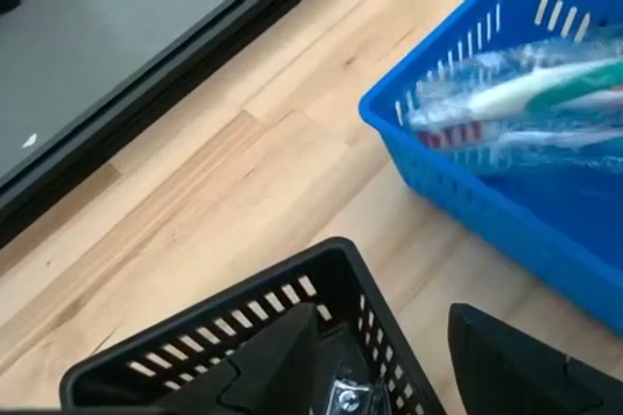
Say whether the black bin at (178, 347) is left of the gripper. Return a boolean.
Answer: True
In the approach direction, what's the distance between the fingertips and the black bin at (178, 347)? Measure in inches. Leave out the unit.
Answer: 1.7
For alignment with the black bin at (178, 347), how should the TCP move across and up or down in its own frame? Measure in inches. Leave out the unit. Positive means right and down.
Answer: (-2.8, 1.3)
